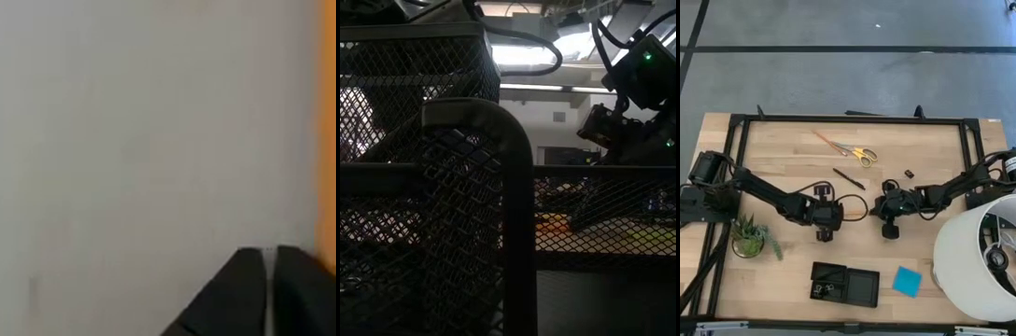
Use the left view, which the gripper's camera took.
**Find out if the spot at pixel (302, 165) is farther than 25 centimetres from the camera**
no

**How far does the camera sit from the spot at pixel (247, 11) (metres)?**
0.118

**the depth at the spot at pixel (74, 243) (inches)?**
5.0

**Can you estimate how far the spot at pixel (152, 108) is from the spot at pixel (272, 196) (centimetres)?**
3.2

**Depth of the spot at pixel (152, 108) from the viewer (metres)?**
0.123

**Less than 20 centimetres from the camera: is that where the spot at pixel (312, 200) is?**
yes

